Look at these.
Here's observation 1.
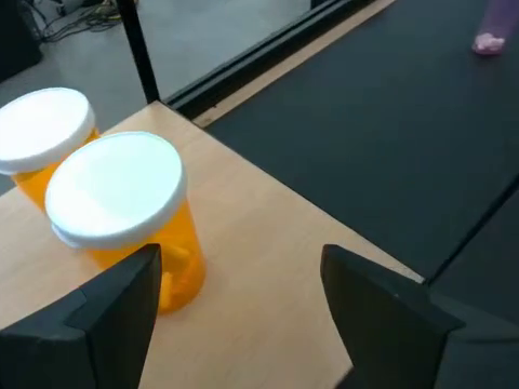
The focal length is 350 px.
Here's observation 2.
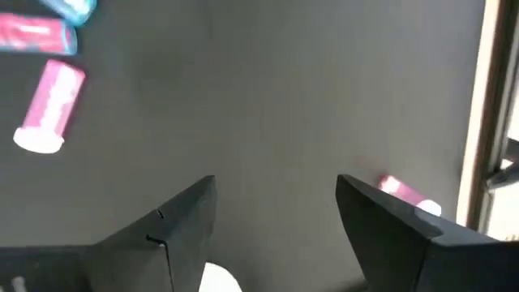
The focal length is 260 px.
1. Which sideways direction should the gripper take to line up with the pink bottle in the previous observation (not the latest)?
right
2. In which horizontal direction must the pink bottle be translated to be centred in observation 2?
right
